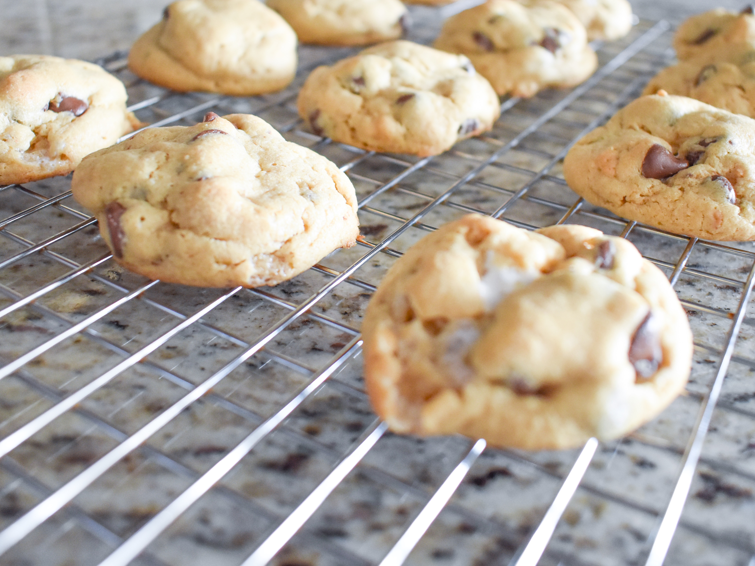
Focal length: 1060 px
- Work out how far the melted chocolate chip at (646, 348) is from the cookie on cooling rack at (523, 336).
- 25 millimeters
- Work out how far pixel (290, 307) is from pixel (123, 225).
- 41 millimeters
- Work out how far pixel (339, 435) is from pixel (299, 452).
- 9 millimeters
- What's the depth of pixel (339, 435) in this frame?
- 201 millimeters
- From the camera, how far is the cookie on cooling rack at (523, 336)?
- 193 millimeters
